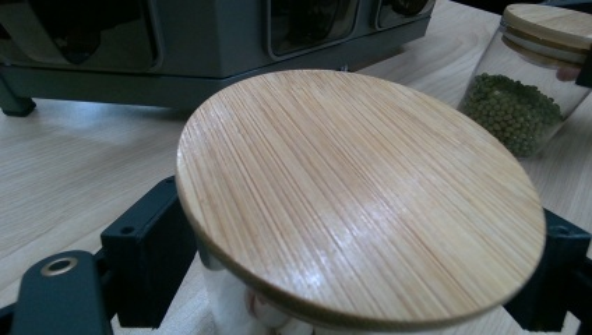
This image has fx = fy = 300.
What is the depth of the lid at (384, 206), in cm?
5.3
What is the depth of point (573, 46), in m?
0.148
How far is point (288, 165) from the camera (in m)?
0.060
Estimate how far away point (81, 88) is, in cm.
17.1
